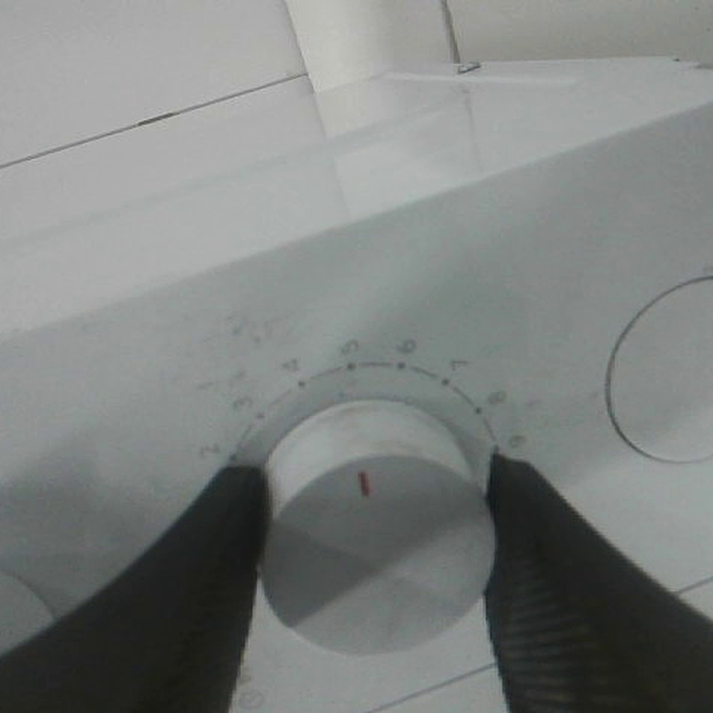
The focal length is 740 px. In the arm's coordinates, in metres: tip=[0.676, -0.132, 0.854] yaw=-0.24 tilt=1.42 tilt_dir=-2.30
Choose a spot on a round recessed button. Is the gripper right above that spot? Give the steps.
Round recessed button: pixel (700, 373)
Going straight down, the gripper lands at: (371, 520)
Offset right in the picture ~ -0.005 m (measured parallel to the ground, though from here the point appears right of the landing spot)
Offset up in the picture ~ -0.006 m (measured parallel to the ground, though from here the point appears above the landing spot)
Picture right, in the arm's axes = (cos(yaw), sin(yaw)) = (cos(-0.24), sin(-0.24)) = (0.971, -0.238)
Picture up, in the arm's axes = (-sin(yaw), cos(yaw)) = (0.238, 0.971)
Move = offset right * picture right + offset up * picture up = -0.005 * (0.971, -0.238) + (-0.006) * (0.238, 0.971) = (-0.006, -0.005) m
Target = tip + move = (0.676, -0.132) + (-0.006, -0.005) = (0.670, -0.137) m
Distance to move = sqrt((-0.006)**2 + (-0.005)**2) = 0.008 m
Lined up (within 0.02 m)? 0.008 < 0.02, so yes
